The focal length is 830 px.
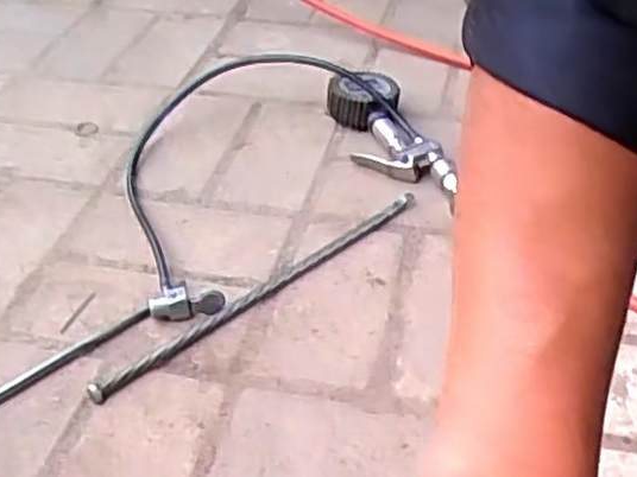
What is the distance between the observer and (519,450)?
26.5 cm

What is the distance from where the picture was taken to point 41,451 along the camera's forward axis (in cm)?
55.3

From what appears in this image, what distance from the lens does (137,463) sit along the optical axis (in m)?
0.550

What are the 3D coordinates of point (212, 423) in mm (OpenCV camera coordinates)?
(-74, 128, 574)

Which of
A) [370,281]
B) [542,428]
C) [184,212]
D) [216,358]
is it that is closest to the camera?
[542,428]

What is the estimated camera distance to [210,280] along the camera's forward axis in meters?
0.693

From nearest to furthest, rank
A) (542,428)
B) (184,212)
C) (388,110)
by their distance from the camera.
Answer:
1. (542,428)
2. (184,212)
3. (388,110)

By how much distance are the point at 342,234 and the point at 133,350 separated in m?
0.208

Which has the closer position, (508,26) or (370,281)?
(508,26)

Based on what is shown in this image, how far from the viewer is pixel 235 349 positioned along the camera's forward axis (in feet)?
2.050

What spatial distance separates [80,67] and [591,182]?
2.636 feet

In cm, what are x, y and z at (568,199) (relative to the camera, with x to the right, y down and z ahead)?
(8.4, -1.3, 27.8)

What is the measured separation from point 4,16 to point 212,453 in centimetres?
78.5

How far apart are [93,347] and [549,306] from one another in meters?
0.434

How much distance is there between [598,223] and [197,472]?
0.356 meters

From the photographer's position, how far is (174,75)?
977 millimetres

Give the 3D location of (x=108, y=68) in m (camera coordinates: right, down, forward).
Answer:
(-0.247, -0.201, 0.976)

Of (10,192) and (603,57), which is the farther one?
(10,192)

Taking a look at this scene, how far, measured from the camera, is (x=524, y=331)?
0.275 metres

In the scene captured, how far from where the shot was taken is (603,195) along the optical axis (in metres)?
0.275

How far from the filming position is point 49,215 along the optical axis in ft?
2.494

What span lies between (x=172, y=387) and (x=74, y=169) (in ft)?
1.022

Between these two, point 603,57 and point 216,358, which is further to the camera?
point 216,358
